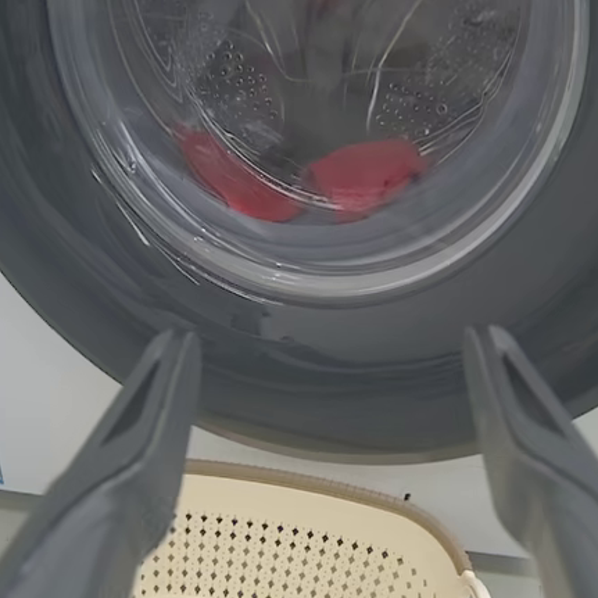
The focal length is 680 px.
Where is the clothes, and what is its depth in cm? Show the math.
Pixel: (365, 171)
Endpoints: (326, 197), (408, 143)
Size in the image = sqrt((408 - 326)^2 + (197 - 143)^2) = 98 px
True size: about 6.7 cm
Depth = focal length * true size / size in the image = 680 * 6.7 / 98 = 46.5 cm
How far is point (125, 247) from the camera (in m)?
0.420
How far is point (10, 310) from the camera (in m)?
0.474
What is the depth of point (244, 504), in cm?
48.5
